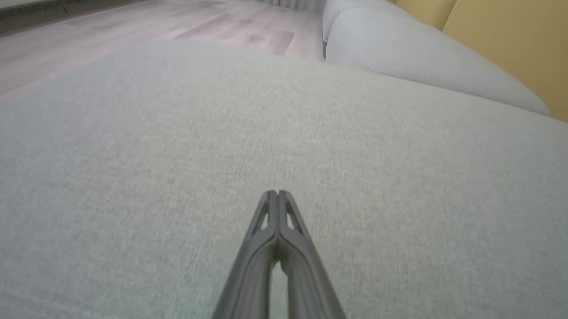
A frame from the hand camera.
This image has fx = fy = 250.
Input: Looking at this photo, what's the depth of point (438, 99) (inches)? Roughly is fine. Write numbers in words.
Output: fourteen inches
Input: depth of point (147, 296)
(in inches) Roughly is fine. Write numbers in words.
Output: five inches
Input: Determine whether point (178, 149) or point (466, 283) is closer to the camera.
Output: point (466, 283)
Input: Checking: how far is point (217, 115) from my camera right now (inches)? Roughly is fine. Write numbers in words.
Output: ten inches
Input: Estimate the real-world distance between point (178, 149) and point (505, 285). (in inches) Roughly is fine. Write numbers in words.
Output: ten inches
